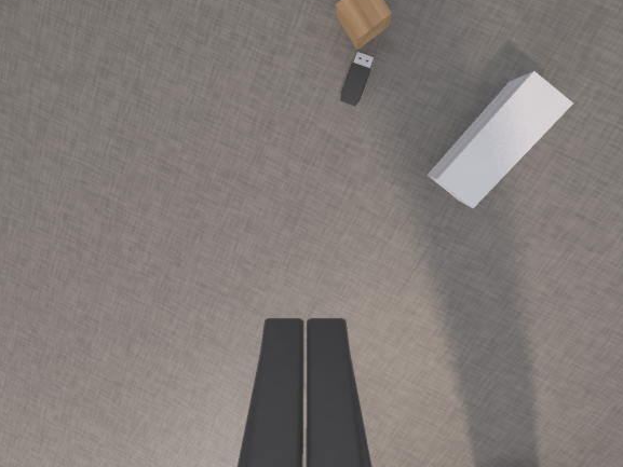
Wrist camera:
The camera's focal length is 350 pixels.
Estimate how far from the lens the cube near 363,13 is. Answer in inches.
10.1

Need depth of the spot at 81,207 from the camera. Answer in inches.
14.2

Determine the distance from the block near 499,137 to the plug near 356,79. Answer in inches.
4.7

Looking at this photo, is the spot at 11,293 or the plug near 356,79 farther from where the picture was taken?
spot at 11,293

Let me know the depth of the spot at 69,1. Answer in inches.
12.3

